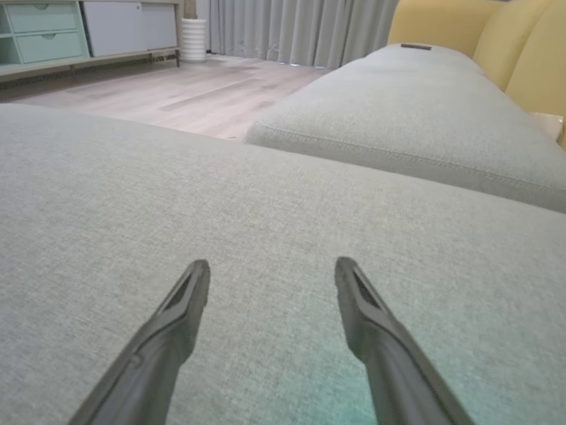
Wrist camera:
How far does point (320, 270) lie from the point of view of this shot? about 15.9 cm
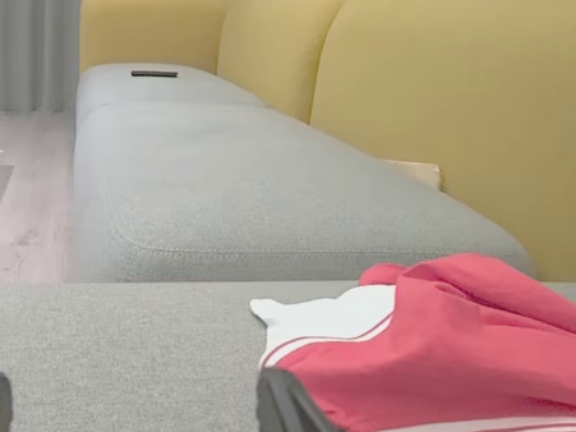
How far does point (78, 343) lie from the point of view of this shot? about 38.1 cm
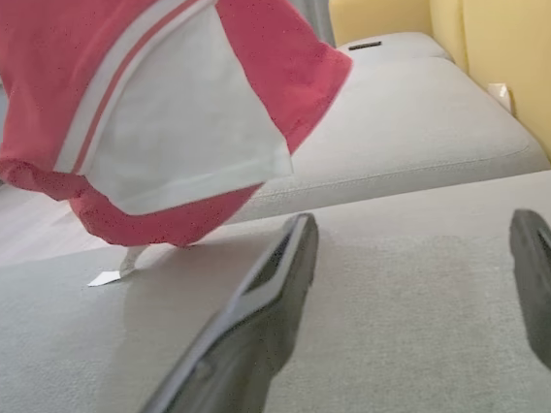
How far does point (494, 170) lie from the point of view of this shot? about 66.2 cm
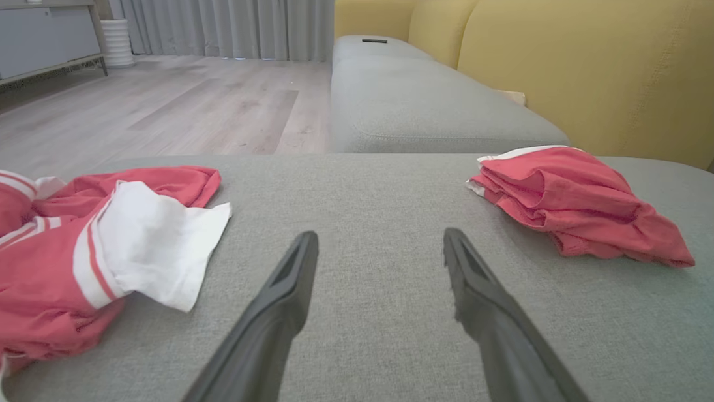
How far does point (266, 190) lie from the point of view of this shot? about 36.3 cm
